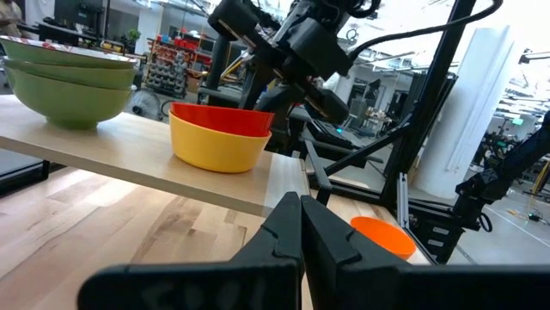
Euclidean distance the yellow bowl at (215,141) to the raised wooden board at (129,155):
8.5 cm
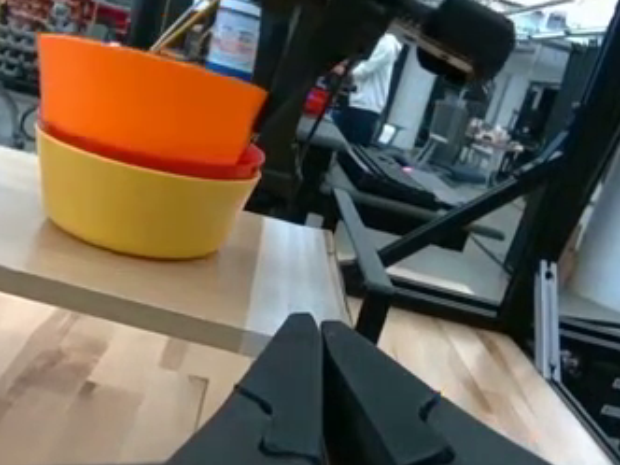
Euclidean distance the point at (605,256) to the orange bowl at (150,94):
375.8 cm
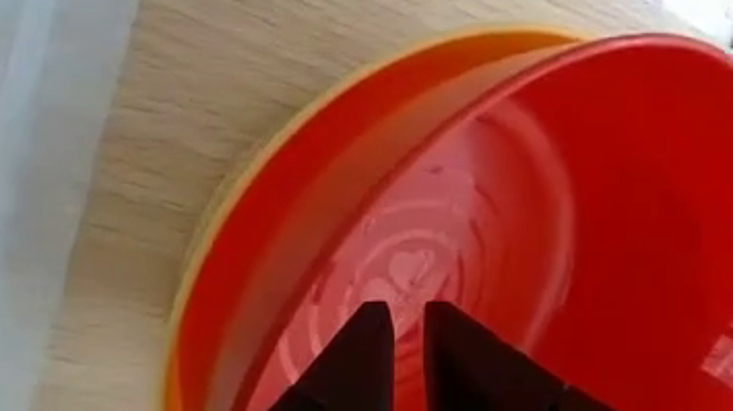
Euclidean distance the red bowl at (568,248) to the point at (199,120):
8.8 cm
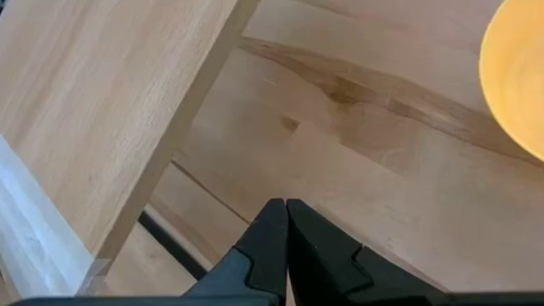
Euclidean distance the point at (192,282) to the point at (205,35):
22.1 cm
